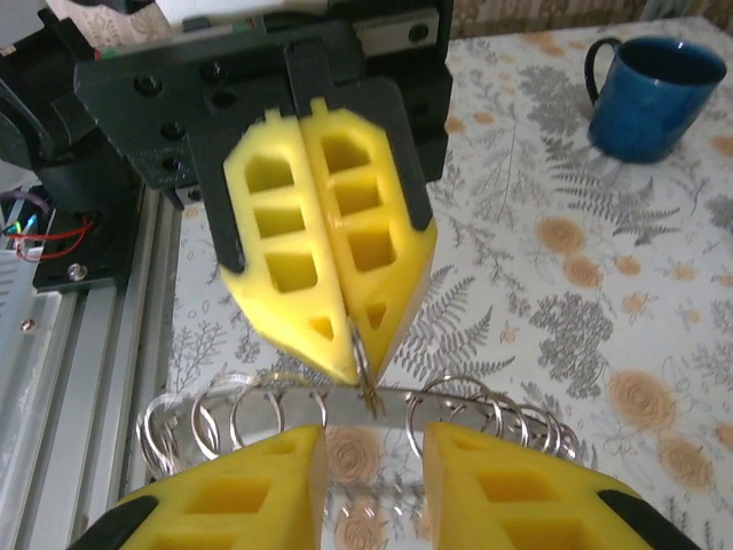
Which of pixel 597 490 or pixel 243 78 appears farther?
pixel 243 78

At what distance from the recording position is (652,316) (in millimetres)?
331

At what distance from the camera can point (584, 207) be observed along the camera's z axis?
15.78 inches

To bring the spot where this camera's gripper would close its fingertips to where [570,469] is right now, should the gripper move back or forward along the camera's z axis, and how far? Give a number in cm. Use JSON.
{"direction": "back", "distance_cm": 2.4}

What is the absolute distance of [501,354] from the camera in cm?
31.4

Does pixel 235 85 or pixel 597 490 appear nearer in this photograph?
pixel 597 490

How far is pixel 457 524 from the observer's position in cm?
6.0

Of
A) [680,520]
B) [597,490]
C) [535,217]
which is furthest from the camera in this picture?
[535,217]

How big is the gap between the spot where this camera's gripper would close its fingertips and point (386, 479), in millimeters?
192

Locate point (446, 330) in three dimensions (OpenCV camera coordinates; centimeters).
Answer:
(5.5, 4.1, 32.6)

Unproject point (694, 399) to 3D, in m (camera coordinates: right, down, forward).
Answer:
(0.214, 0.082, 0.292)

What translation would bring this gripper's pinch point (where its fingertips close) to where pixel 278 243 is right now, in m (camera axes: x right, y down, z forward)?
(-0.021, -0.043, 0.007)

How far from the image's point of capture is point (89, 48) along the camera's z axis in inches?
12.17

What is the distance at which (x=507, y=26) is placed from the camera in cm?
67.7

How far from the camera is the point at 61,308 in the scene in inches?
13.30

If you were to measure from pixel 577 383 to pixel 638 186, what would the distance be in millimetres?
226

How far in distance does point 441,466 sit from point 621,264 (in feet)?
1.15

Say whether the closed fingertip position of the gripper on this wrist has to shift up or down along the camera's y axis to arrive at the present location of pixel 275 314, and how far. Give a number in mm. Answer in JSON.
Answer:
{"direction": "up", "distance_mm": 27}

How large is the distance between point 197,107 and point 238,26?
0.087 ft

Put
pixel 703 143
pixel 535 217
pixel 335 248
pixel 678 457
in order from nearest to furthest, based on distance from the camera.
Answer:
pixel 335 248 < pixel 678 457 < pixel 535 217 < pixel 703 143

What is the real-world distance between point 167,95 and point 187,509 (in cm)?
9.9

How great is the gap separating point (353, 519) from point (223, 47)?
242mm

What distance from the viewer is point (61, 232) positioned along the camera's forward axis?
36.8 centimetres

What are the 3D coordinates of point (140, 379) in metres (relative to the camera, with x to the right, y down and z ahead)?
(-0.159, 0.073, 0.308)

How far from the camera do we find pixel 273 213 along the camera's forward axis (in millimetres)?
102

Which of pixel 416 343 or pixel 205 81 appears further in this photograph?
pixel 416 343

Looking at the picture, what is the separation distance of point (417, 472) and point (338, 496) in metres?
0.05
